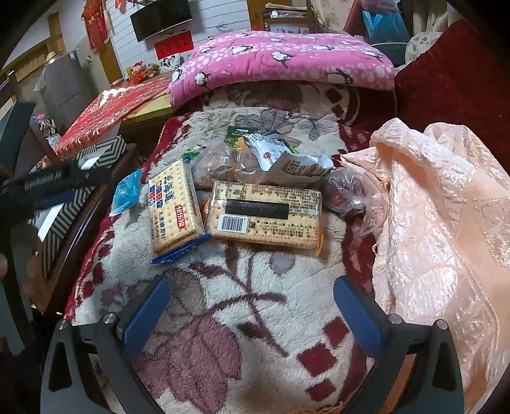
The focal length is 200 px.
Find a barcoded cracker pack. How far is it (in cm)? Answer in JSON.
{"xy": [266, 215], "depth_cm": 17.8}
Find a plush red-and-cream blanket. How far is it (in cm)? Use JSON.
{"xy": [255, 303], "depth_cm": 15.6}
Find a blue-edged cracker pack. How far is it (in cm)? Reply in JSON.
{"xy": [174, 207], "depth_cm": 18.7}
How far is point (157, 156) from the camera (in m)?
0.310
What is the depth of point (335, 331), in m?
0.139
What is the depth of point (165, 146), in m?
0.354
